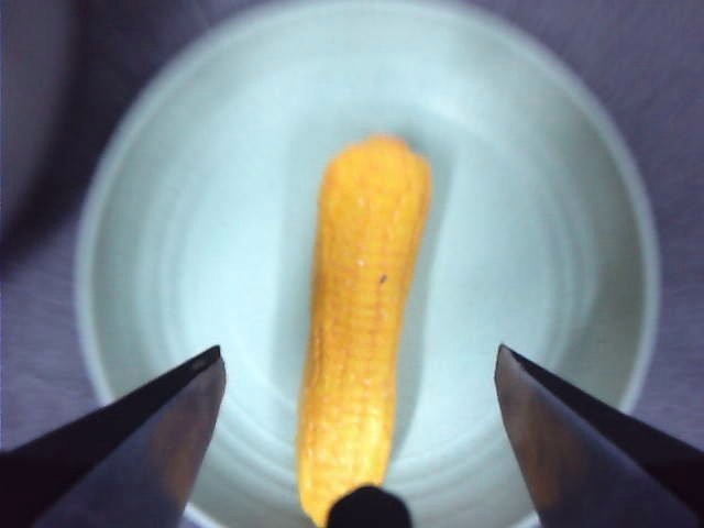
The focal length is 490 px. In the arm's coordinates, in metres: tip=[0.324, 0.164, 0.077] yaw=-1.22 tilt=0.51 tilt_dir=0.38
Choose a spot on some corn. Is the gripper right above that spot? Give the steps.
Corn: at (375, 191)
Going straight down, the gripper lands at: (360, 353)
Gap right in the image ≈ 0.004 m
Gap up in the image ≈ 0.053 m
Image right, in the arm's axes = (cos(yaw), sin(yaw)) = (cos(-1.22), sin(-1.22)) = (0.344, -0.939)
Image up, in the arm's axes = (-sin(yaw), cos(yaw)) = (0.939, 0.344)
Move = gap right × image right + gap up × image up = 0.004 × (0.344, -0.939) + 0.053 × (0.939, 0.344) = (0.051, 0.014) m
Goal = tip + move = (0.324, 0.164) + (0.051, 0.014) = (0.375, 0.178) m
Length of the move = √(0.051² + 0.014²) = 0.053 m
Lined up (within 0.02 m)? 0.053 ≥ 0.02, so no
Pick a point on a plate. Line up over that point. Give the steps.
Plate: at (539, 263)
Going straight down, the gripper lands at: (360, 353)
Gap right in the image ≈ 0.070 m
Gap up in the image ≈ 0.035 m
Image right, in the arm's axes = (cos(yaw), sin(yaw)) = (cos(-1.22), sin(-1.22)) = (0.344, -0.939)
Image up, in the arm's axes = (-sin(yaw), cos(yaw)) = (0.939, 0.344)
Move = gap right × image right + gap up × image up = 0.070 × (0.344, -0.939) + 0.035 × (0.939, 0.344) = (0.057, -0.054) m
Goal = tip + move = (0.324, 0.164) + (0.057, -0.054) = (0.381, 0.110) m
Length of the move = √(0.057² + (-0.054)²) = 0.079 m
Lined up before moving (within 0.02 m)? 0.079 ≥ 0.02, so no
